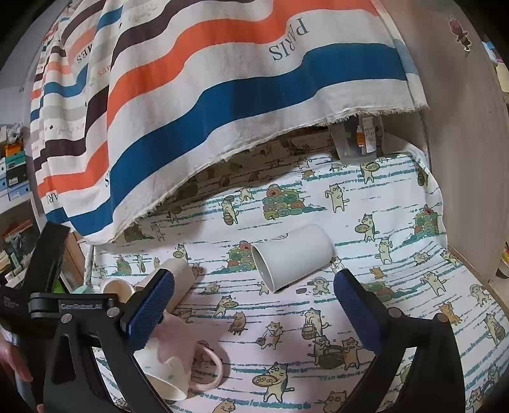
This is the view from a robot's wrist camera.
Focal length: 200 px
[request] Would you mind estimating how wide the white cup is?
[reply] 7.1 centimetres
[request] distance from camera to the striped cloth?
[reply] 23.9 centimetres
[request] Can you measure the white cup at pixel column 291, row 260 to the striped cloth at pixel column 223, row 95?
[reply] 25.4 centimetres
